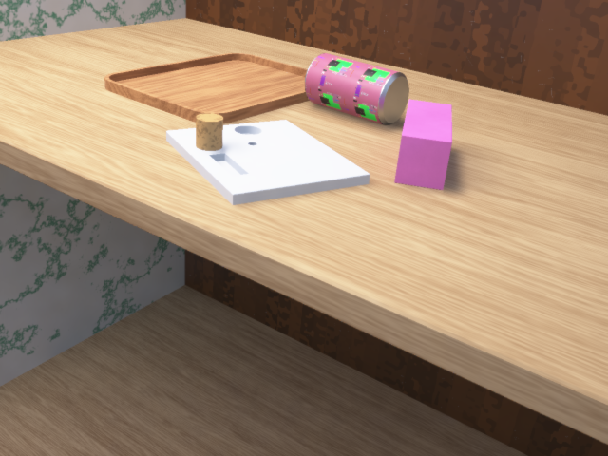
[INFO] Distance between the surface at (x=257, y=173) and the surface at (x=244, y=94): 29.2 cm
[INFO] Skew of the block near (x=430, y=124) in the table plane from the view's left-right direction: 79°
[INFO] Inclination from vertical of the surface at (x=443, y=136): 89°
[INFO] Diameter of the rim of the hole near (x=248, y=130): 3.1 cm
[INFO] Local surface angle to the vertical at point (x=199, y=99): 90°
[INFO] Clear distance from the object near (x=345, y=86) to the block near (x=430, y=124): 4.0 cm
